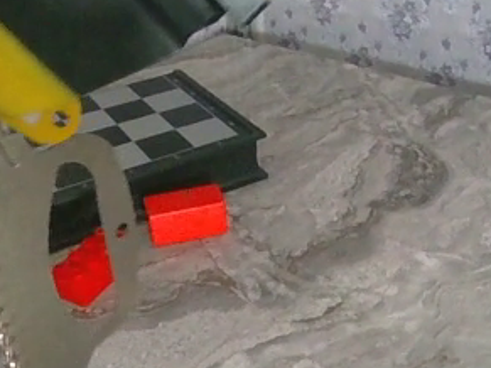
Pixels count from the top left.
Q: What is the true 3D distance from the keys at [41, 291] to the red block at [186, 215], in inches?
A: Estimated: 10.2 in.
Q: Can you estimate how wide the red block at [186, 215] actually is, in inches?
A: About 1.6 in.
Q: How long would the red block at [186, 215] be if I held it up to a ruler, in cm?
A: It's 6.0 cm long.
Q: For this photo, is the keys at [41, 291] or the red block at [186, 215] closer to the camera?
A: The keys, it seems.
